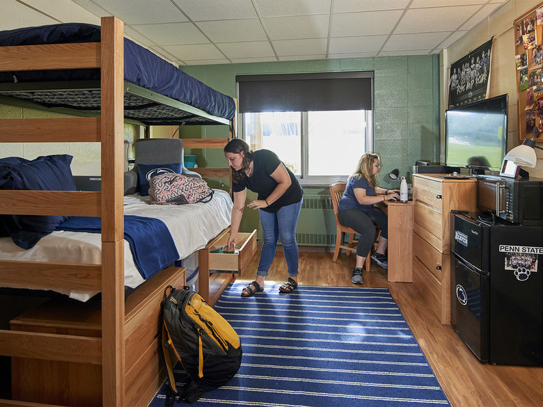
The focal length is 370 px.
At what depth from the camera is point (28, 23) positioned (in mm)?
2514

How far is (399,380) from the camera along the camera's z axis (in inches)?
72.2

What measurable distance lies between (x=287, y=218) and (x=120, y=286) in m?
1.68

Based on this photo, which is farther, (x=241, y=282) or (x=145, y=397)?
(x=241, y=282)

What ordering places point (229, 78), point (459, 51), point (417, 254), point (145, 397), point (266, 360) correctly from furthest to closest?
point (229, 78), point (459, 51), point (417, 254), point (266, 360), point (145, 397)

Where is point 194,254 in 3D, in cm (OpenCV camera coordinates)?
(-59, 39, 285)

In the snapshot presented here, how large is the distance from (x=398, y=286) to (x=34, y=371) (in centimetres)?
268

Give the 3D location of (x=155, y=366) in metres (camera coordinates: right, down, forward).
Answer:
(-0.55, 0.78, 1.77)

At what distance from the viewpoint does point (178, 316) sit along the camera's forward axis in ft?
5.70

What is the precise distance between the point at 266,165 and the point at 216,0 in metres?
1.33

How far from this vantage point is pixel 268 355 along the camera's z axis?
2086 millimetres

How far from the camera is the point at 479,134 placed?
275 cm

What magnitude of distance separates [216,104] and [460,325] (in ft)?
8.28

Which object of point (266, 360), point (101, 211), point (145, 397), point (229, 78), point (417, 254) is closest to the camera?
point (101, 211)

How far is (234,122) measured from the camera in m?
4.11

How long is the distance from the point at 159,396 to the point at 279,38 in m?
3.31

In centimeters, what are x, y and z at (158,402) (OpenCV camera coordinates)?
(-52, 91, 169)

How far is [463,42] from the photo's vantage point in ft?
12.1

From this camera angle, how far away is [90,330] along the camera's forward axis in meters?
1.48

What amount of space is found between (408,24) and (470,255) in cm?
233

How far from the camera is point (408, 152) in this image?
14.7 ft

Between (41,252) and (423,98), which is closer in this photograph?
(41,252)

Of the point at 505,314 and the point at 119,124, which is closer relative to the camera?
the point at 119,124
